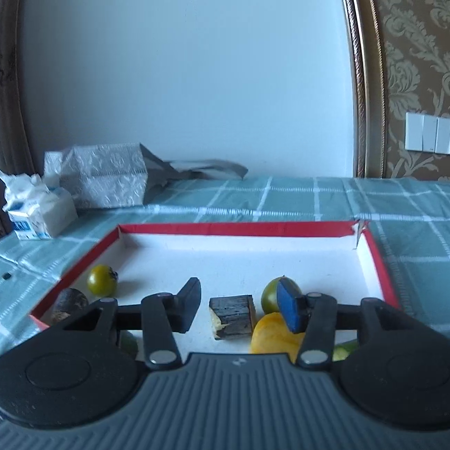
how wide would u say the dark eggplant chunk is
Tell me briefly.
About 33 mm.
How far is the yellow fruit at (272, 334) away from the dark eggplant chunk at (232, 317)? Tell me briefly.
~32 mm
